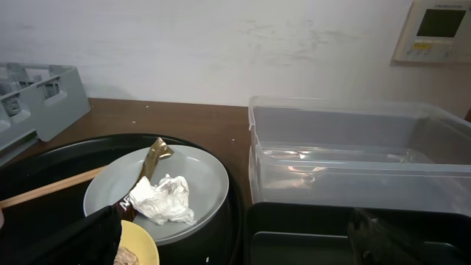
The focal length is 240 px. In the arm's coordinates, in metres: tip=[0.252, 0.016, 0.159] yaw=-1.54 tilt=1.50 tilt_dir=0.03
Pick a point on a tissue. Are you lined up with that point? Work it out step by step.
Tissue: pixel (163, 199)
Where the gripper would land if it went straight down: below the picture
Gap right in the picture ~ -0.085 m
Gap up in the picture ~ 0.159 m
Picture right, in the arm's axes = (cos(yaw), sin(yaw)) = (cos(-1.54), sin(-1.54)) = (0.031, -1.000)
Picture up, in the arm's axes = (-sin(yaw), cos(yaw)) = (1.000, 0.031)
Move = gap right * picture right + gap up * picture up = -0.085 * (0.031, -1.000) + 0.159 * (1.000, 0.031) = (0.156, 0.090) m
Target = tip + move = (0.252, 0.016) + (0.156, 0.090) = (0.408, 0.106) m
Length of the move = sqrt(0.156**2 + 0.090**2) = 0.180 m
Lined up (within 0.02 m)? 0.180 >= 0.02, so no
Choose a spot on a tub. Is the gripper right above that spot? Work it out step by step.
Tub: pixel (353, 140)
Where the gripper would land if it went straight down: below the picture
Gap right in the picture ~ 0.226 m
Gap up in the picture ~ 0.315 m
Picture right, in the arm's axes = (cos(yaw), sin(yaw)) = (cos(-1.54), sin(-1.54)) = (0.031, -1.000)
Picture up, in the arm's axes = (-sin(yaw), cos(yaw)) = (1.000, 0.031)
Move = gap right * picture right + gap up * picture up = 0.226 * (0.031, -1.000) + 0.315 * (1.000, 0.031) = (0.322, -0.216) m
Target = tip + move = (0.252, 0.016) + (0.322, -0.216) = (0.574, -0.200) m
Length of the move = sqrt(0.322**2 + (-0.216)**2) = 0.388 m
Lined up (within 0.02 m)? 0.388 >= 0.02, so no
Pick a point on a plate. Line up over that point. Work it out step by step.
Plate: pixel (199, 173)
Where the gripper would land if it went straight down: below the picture
Gap right in the picture ~ -0.050 m
Gap up in the picture ~ 0.228 m
Picture right, in the arm's axes = (cos(yaw), sin(yaw)) = (cos(-1.54), sin(-1.54)) = (0.031, -1.000)
Picture up, in the arm's axes = (-sin(yaw), cos(yaw)) = (1.000, 0.031)
Move = gap right * picture right + gap up * picture up = -0.050 * (0.031, -1.000) + 0.228 * (1.000, 0.031) = (0.226, 0.057) m
Target = tip + move = (0.252, 0.016) + (0.226, 0.057) = (0.478, 0.073) m
Length of the move = sqrt(0.226**2 + 0.057**2) = 0.233 m
Lined up before moving (within 0.02 m)? 0.233 >= 0.02, so no
